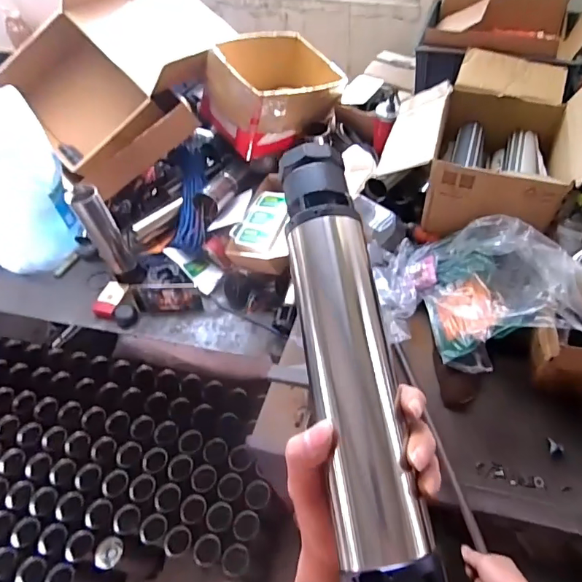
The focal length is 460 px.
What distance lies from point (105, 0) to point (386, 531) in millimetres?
1535

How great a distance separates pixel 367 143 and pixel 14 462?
1.354m

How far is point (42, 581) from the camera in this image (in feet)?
4.099

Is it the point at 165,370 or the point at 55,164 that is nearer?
the point at 55,164

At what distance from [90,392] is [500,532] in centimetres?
126.4

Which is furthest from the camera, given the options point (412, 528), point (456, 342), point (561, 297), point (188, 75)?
point (188, 75)

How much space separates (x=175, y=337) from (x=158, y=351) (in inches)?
18.64

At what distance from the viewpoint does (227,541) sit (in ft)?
4.044

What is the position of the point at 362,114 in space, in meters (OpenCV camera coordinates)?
(0.211, -0.501, 1.293)

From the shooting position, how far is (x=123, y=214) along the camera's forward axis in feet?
4.378

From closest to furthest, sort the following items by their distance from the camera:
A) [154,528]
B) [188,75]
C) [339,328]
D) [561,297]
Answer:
1. [339,328]
2. [561,297]
3. [154,528]
4. [188,75]

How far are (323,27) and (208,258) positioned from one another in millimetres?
936

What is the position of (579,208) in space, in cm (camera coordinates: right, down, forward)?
(59.4, -17.0, 87.5)

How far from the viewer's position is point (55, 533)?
130.7 cm

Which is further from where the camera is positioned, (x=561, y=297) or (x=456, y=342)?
(x=456, y=342)

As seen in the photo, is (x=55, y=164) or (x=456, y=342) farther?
(x=55, y=164)

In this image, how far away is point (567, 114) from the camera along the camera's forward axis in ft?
3.116

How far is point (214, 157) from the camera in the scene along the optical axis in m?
1.396

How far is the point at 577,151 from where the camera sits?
0.842 m

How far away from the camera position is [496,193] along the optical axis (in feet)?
2.878

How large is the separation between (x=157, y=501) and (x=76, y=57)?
124.9 centimetres

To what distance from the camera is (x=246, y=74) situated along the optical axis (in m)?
1.426

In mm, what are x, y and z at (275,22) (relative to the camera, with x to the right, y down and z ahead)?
(-44, -934, 1620)
